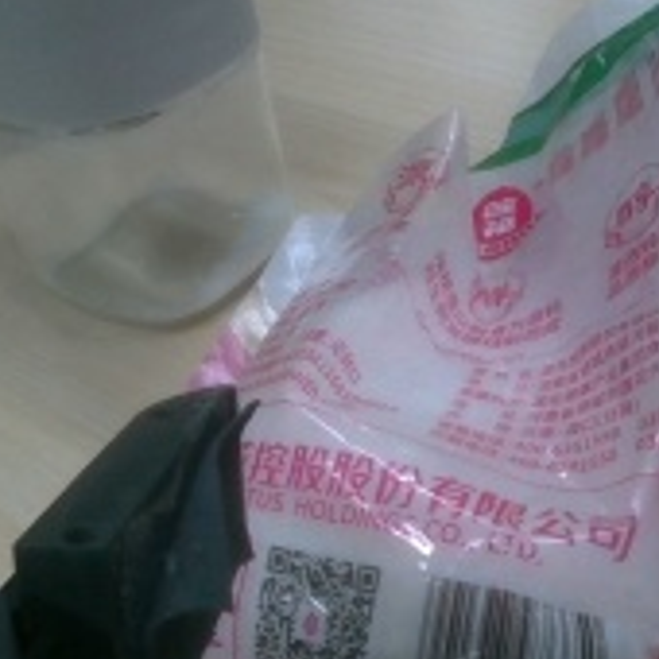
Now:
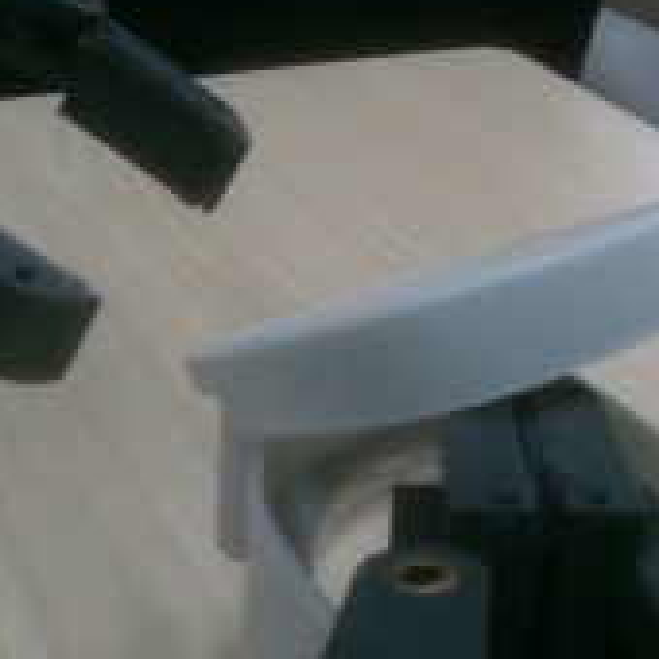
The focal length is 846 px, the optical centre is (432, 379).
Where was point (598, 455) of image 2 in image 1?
on the gripper
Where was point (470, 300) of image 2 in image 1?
out of view
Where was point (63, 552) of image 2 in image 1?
out of view
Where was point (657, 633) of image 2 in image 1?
on the gripper
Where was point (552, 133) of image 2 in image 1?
out of view
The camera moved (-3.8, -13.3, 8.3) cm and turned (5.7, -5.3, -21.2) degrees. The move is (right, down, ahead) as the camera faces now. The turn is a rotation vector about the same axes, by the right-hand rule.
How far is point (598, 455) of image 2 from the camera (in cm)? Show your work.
In image 1: it moves with the camera, so can't triangulate
Estimated depth ≈ 8.8 cm
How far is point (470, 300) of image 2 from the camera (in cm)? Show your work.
In image 1: out of view, so can't triangulate
Estimated depth ≈ 9.1 cm
